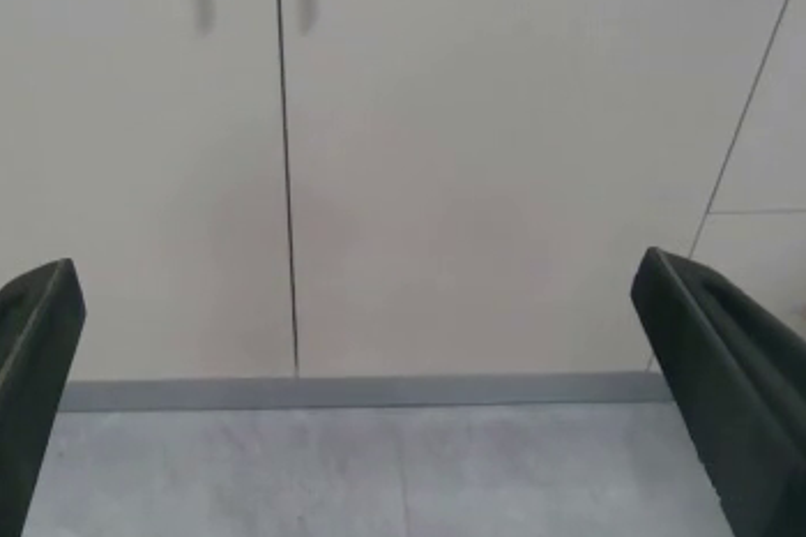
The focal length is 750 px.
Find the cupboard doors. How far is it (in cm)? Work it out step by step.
Pixel: (493, 120)
Edges: (289, 132), (735, 132)
Size in the image = 735 − 289 = 446 px
True size ≈ 41.9 cm
Depth = focal length × true size ÷ size in the image = 750 × 41.9 ÷ 446 = 70.5 cm
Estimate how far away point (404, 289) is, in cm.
82.1
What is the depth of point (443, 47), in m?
0.634
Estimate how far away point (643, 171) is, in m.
0.721
